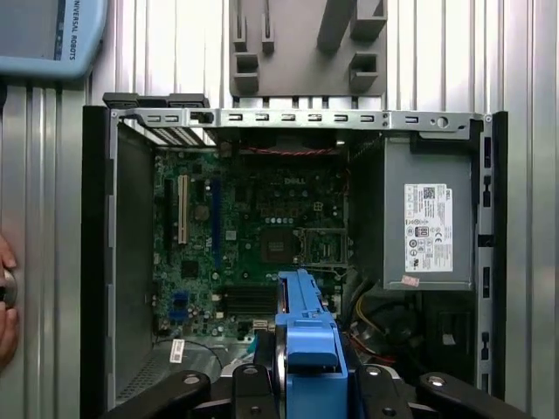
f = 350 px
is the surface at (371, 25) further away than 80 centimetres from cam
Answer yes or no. No.
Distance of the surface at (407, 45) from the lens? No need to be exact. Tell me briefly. The depth is 47 centimetres.
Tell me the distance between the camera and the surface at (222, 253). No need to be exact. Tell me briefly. Estimated at 44 centimetres.
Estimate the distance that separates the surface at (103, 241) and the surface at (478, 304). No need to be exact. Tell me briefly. approx 32 centimetres
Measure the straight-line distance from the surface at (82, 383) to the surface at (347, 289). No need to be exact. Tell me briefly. It comes to 30 centimetres.
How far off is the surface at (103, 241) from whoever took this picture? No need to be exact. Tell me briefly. About 29 centimetres.
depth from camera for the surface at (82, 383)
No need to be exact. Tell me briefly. 29 centimetres, roughly.
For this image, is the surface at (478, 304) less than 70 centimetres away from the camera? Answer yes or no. Yes.
